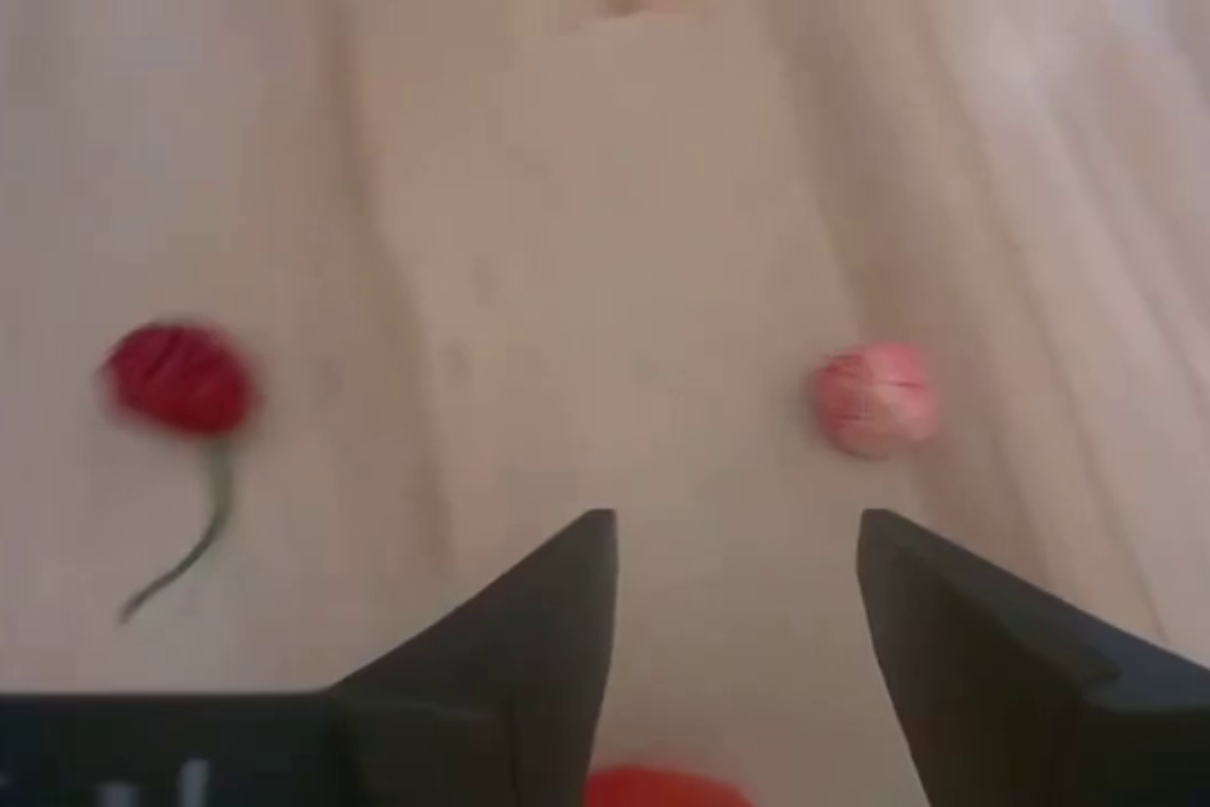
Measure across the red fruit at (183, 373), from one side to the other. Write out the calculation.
Physical span: about 2.3 cm
Opposite edges: (161, 426), (204, 325)
Apparent span = sqrt((204 - 161)^2 + (426 - 325)^2) = 110 px
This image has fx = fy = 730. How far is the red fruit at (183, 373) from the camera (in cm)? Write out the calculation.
Depth = focal length * physical span / apparent span = 730 * 2.3 / 110 = 15.3 cm
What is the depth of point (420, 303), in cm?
17.2
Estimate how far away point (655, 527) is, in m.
0.166
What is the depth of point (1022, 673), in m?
0.066
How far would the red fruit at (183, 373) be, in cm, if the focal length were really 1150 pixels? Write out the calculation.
Depth = focal length * physical span / apparent span = 1150 * 2.3 / 110 = 24.0 cm
